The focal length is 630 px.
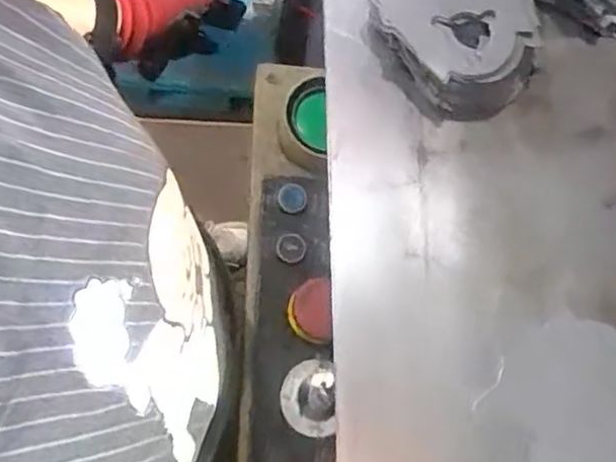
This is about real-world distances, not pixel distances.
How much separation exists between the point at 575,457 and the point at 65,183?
0.450m

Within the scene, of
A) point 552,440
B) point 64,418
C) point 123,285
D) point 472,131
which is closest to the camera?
point 64,418

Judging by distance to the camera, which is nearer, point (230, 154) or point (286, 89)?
point (286, 89)

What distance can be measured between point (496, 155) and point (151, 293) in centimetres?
39.7

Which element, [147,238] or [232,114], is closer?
[147,238]

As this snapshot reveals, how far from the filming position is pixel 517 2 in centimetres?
53.9

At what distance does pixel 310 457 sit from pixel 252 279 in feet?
0.565

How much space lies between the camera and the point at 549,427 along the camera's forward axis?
52.9 centimetres

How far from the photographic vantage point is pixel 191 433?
13.68 inches

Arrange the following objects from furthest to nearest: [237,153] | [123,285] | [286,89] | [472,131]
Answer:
[237,153] > [286,89] > [472,131] > [123,285]

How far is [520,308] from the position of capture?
1.801 feet

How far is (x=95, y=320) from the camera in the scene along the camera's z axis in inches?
10.38

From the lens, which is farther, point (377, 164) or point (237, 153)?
point (237, 153)

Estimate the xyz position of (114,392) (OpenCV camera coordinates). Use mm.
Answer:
(-81, 68, 263)

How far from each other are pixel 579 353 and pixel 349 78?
1.031ft

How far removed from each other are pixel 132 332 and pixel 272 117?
1.377 feet

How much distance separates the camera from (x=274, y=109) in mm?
665

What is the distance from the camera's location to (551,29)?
0.624 meters

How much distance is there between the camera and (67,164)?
265mm

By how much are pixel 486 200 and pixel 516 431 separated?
0.651 feet

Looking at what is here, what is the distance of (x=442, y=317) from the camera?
559 millimetres

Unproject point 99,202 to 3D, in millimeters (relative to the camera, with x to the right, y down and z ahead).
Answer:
(-93, -13, 277)

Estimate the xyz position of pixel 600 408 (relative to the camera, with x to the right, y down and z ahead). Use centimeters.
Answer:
(23.2, 14.1, 52.3)
